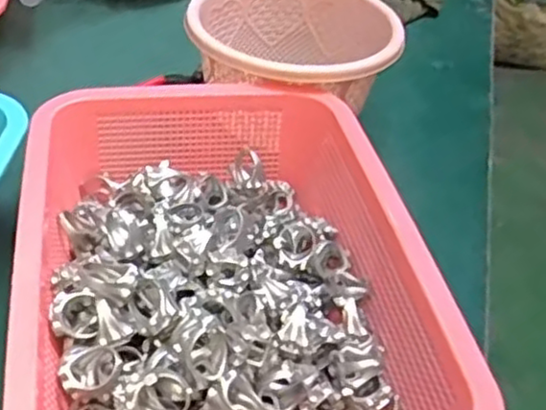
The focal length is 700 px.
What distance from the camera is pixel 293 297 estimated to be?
1.100 ft

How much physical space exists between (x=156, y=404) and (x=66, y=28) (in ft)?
1.477

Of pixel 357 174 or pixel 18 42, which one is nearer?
pixel 357 174

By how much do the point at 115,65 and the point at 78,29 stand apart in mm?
83

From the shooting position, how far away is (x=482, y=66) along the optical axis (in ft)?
2.101

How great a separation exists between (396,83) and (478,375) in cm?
38.2

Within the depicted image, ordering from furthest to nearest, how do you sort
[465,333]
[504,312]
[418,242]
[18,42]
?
[504,312]
[18,42]
[418,242]
[465,333]

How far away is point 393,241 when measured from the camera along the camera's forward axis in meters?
0.362

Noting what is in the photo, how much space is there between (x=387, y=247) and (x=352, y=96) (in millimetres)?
153

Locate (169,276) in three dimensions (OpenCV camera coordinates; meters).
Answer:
(-0.049, 0.034, 0.325)

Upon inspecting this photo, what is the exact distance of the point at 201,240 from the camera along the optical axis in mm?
333

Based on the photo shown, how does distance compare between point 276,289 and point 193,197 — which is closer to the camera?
point 276,289

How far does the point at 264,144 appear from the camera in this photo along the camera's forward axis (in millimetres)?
465

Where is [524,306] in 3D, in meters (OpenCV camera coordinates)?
(0.548, 0.224, 1.615)

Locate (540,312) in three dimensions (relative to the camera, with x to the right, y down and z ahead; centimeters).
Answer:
(57.9, 23.5, 160.7)

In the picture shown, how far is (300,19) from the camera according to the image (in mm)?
565

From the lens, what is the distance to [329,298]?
371 millimetres

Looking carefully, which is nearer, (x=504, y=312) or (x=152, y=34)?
(x=152, y=34)

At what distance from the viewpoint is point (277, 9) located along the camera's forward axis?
55.9 centimetres

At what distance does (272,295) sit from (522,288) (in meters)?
1.425

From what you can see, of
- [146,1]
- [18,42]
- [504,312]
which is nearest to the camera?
[18,42]

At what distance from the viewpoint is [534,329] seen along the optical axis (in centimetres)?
157.7

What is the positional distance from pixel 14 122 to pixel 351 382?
23.5cm
